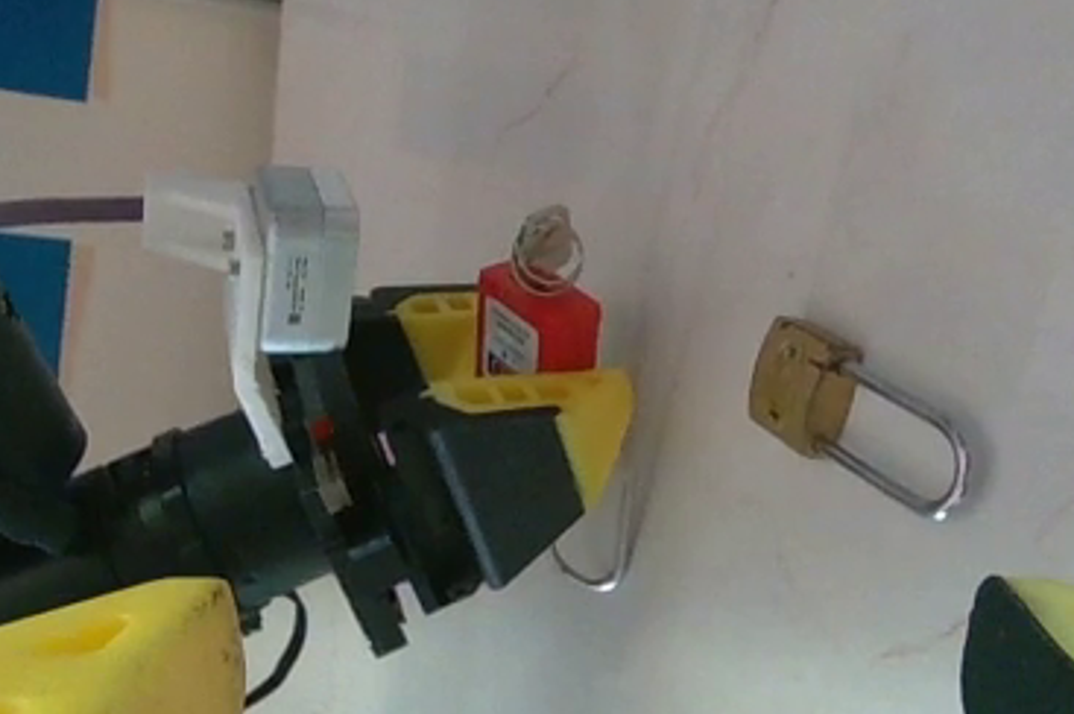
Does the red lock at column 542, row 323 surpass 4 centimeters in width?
No

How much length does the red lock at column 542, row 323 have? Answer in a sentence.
The object referred to as the red lock at column 542, row 323 is roughly 4.7 centimeters long.

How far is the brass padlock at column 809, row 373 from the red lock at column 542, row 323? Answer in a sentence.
From the brass padlock at column 809, row 373 to the red lock at column 542, row 323 it is 8.5 centimeters.

